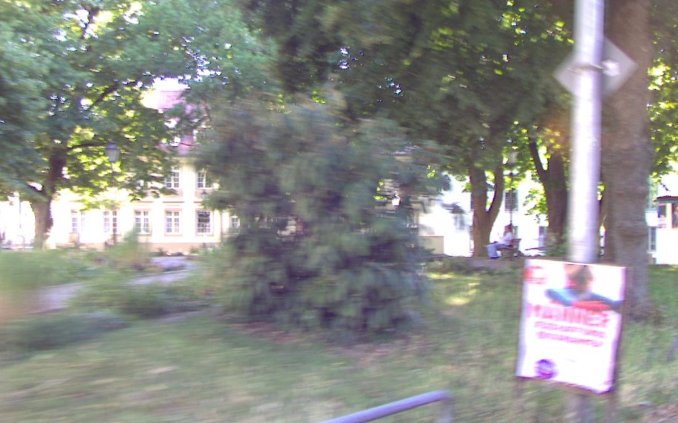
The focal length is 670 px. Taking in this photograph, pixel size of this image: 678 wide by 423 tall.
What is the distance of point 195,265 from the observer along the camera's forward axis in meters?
11.0

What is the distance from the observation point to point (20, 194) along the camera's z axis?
2657cm

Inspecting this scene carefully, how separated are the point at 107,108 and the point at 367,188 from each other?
2536 cm

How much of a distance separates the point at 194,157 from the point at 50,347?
8.75ft

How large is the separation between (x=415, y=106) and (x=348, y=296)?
16.0 ft

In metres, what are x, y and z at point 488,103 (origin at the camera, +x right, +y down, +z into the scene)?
(2.58, -1.81, 12.23)

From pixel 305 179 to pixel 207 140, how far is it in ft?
4.65

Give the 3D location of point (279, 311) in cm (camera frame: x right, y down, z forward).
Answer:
(-65, 104, 713)

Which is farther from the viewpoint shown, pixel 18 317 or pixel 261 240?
pixel 261 240

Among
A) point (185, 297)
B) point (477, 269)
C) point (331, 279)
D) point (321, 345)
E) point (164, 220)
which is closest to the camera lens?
point (321, 345)

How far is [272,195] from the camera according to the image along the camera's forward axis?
722 cm

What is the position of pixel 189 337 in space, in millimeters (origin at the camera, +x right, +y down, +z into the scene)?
(-1344, 1092, 5834)

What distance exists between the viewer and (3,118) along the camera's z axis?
1932cm

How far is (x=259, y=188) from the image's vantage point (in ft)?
23.1

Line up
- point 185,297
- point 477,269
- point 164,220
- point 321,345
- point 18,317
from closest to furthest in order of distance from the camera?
point 18,317
point 321,345
point 185,297
point 477,269
point 164,220

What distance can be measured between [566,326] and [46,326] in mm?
4084

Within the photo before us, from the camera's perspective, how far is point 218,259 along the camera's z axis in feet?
24.4

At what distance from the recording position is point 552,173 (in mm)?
27545

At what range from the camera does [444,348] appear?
23.3ft

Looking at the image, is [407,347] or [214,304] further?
[214,304]

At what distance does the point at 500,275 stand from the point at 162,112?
807 inches

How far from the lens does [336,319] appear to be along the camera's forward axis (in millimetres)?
7158
